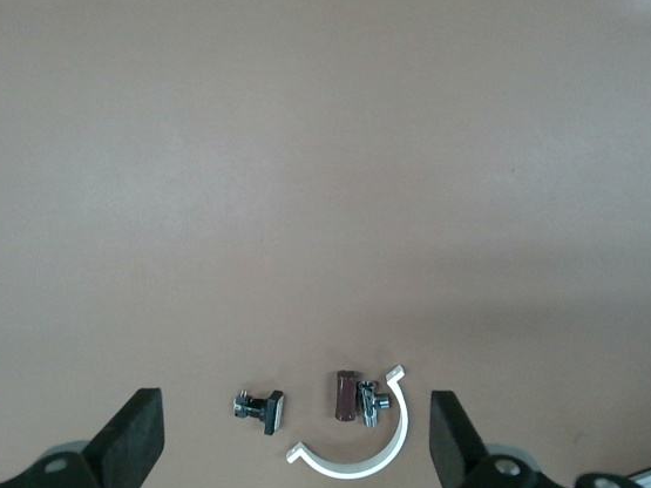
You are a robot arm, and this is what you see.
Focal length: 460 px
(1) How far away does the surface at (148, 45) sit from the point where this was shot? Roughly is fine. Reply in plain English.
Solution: 0.60 m, roughly.
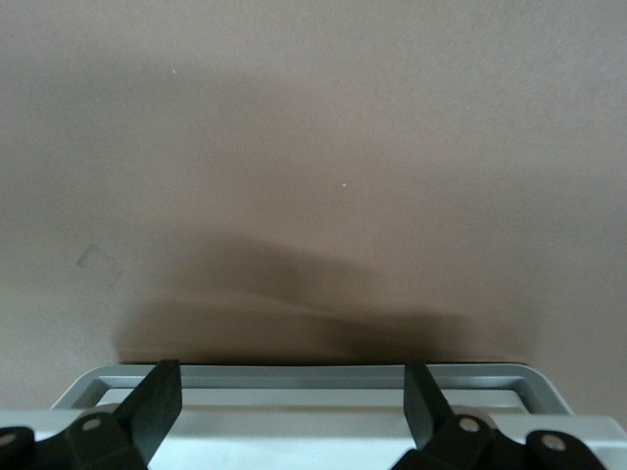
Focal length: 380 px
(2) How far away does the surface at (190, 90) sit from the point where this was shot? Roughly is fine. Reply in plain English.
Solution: 0.18 m, roughly.
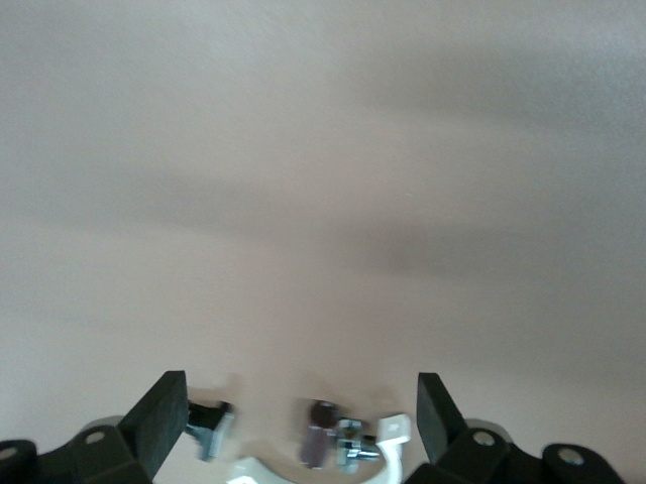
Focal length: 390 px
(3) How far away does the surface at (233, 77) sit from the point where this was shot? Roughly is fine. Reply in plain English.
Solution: 0.24 m, roughly.
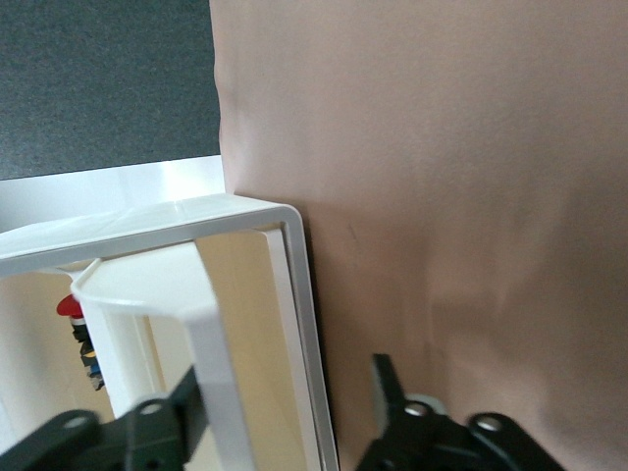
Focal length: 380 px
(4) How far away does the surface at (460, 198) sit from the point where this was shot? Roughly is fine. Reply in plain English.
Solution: 0.13 m, roughly.
